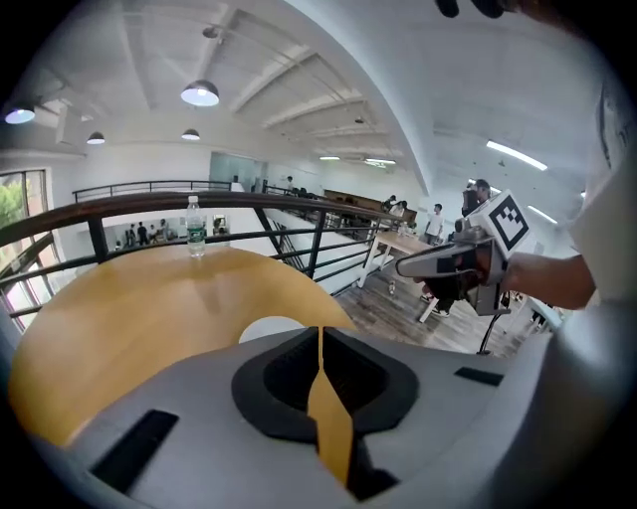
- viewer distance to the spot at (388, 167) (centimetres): 556
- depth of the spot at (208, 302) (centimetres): 33
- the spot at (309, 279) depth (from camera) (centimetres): 54
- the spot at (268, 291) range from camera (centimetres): 44
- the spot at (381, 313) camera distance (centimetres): 161
